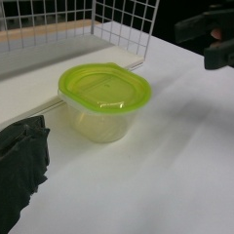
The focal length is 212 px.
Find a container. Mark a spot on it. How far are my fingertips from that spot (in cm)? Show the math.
Where the fingertips would meet: pixel (149, 130), depth ≈ 11.4 cm
Container: pixel (104, 101), depth ≈ 23.0 cm
Forward = object depth - fingertip depth = 23.0 - 11.4 = 11.6 cm
Right of the fingertips ≈ -3.9 cm
Down from the fingertips ≈ -2.5 cm
Straight-line distance = sqrt(forward^2 + right^2 + down^2) = sqrt(11.6^2 + (-3.9)^2 + (-2.5)^2) = 12.5 cm
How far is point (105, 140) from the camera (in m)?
0.259
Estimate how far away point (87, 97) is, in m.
0.228
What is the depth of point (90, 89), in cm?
24.5
